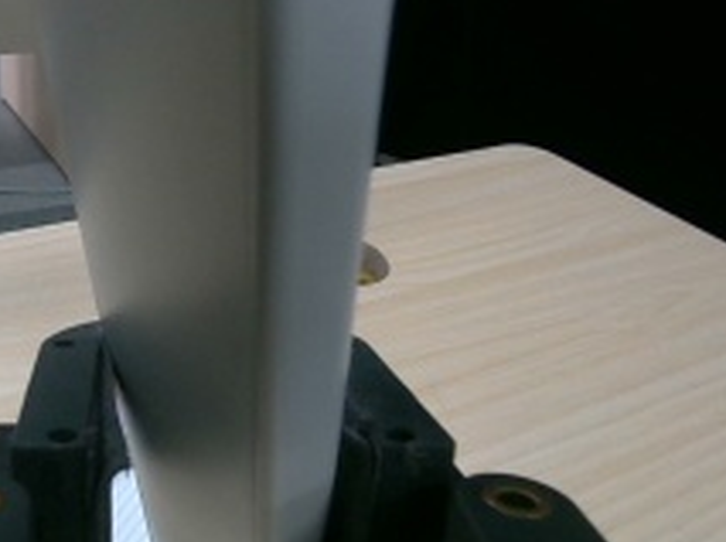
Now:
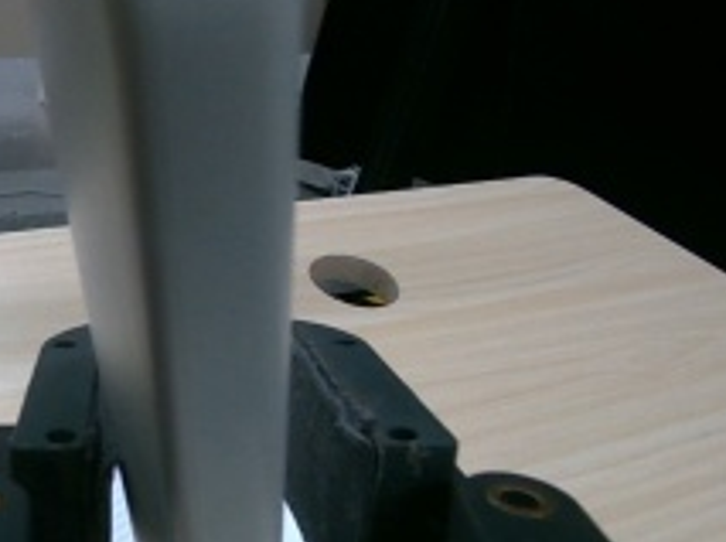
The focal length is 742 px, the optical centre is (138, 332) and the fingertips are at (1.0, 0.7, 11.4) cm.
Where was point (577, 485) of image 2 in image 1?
[576, 446]
